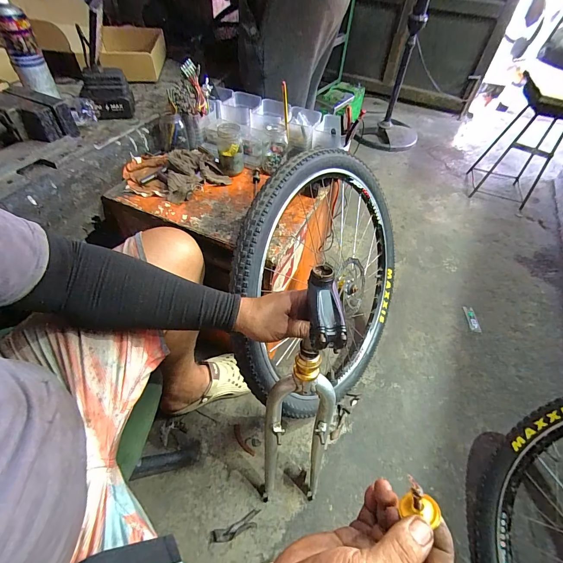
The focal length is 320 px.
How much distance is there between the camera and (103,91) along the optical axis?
29.15 inches

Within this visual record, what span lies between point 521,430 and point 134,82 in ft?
4.52

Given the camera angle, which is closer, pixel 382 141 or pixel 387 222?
pixel 387 222

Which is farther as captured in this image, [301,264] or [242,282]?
[301,264]

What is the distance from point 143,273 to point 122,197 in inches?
13.95

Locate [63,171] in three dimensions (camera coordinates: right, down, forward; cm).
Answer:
(-44.0, -22.3, 63.9)

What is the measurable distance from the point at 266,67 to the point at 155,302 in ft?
2.59

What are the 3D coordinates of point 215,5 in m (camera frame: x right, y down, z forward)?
(-0.230, -0.964, 1.104)

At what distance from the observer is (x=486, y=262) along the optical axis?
1.34m

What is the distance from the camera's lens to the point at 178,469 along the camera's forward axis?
78.7 cm

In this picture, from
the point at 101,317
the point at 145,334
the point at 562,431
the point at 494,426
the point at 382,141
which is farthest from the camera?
the point at 382,141

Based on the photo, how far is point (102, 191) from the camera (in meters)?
0.71

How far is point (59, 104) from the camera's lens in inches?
24.92

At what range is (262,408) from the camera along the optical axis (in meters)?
0.90

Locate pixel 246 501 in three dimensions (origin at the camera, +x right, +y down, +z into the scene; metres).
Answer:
(-0.084, 0.525, 0.752)

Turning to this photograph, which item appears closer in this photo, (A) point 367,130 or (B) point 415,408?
(B) point 415,408

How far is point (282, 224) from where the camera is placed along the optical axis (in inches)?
26.69

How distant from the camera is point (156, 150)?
80.9 cm

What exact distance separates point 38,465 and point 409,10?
2257mm

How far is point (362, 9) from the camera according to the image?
2.16m

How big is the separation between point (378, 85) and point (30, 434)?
2773 millimetres

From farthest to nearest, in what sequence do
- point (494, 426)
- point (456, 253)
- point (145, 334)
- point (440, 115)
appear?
point (440, 115)
point (456, 253)
point (494, 426)
point (145, 334)

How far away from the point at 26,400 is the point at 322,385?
0.42 meters
